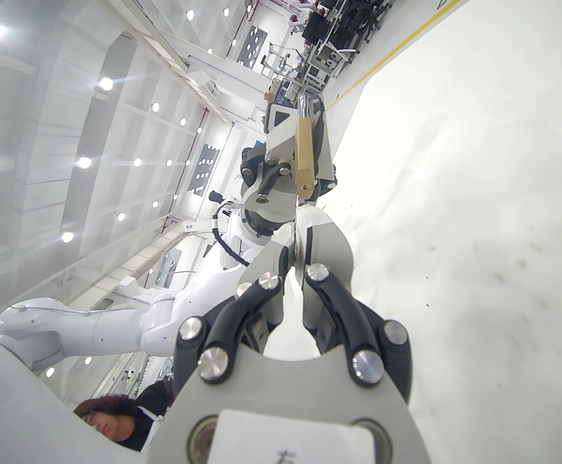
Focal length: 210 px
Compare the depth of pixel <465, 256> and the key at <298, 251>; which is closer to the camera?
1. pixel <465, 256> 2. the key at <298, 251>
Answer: 2
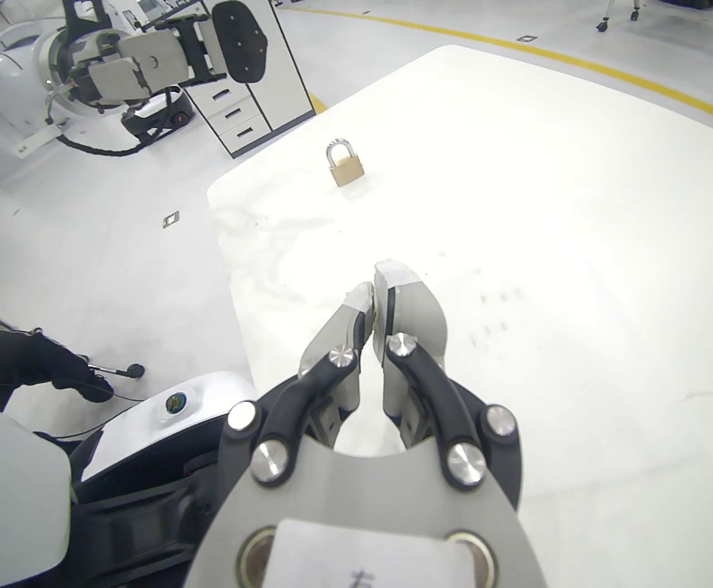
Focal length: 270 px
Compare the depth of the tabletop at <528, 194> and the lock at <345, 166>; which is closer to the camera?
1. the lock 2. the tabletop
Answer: 2
